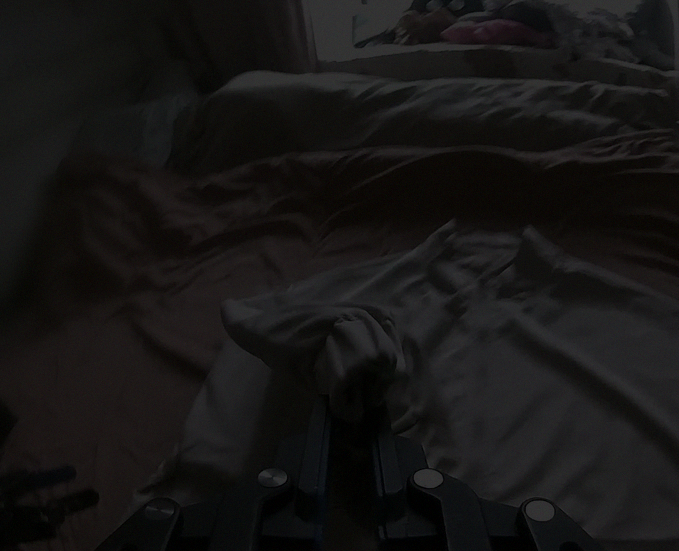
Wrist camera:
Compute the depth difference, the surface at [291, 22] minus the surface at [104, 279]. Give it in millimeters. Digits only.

439

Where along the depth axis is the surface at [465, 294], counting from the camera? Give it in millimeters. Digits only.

444

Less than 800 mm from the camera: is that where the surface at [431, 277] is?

yep

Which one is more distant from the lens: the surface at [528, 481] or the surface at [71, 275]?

surface at [71, 275]

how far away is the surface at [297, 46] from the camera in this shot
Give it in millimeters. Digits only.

1203

